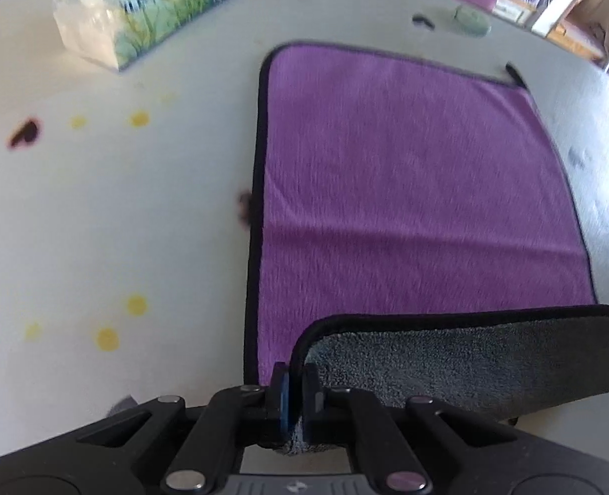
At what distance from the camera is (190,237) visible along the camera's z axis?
0.708 ft

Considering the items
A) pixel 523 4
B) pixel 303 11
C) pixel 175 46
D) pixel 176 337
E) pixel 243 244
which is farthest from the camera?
pixel 523 4

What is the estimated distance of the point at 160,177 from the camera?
0.743 ft

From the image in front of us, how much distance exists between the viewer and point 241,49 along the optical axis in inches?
11.07

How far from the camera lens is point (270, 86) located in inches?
10.44

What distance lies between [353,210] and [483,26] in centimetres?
33.9

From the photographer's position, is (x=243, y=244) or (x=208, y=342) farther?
(x=243, y=244)

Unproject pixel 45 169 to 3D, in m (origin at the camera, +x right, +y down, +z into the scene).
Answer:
(-0.183, -0.061, 0.215)

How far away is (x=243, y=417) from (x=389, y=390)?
95 millimetres

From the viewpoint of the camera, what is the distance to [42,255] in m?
0.194

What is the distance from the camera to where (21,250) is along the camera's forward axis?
192 millimetres

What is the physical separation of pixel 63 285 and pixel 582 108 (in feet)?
1.901

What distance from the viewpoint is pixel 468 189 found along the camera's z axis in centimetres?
26.2

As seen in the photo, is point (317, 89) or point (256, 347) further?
point (317, 89)

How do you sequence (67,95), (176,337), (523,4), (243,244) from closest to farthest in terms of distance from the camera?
(176,337)
(243,244)
(67,95)
(523,4)

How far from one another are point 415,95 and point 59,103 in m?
0.293

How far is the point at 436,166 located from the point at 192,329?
0.204 m

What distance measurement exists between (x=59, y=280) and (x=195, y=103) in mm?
156

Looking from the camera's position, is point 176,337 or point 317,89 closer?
point 176,337

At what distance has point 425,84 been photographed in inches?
11.69

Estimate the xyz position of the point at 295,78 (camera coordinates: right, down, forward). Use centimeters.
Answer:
(-0.6, -13.4, 27.2)

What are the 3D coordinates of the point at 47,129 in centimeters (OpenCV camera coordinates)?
(-19.5, -9.6, 22.6)

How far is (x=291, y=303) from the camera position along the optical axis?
208mm
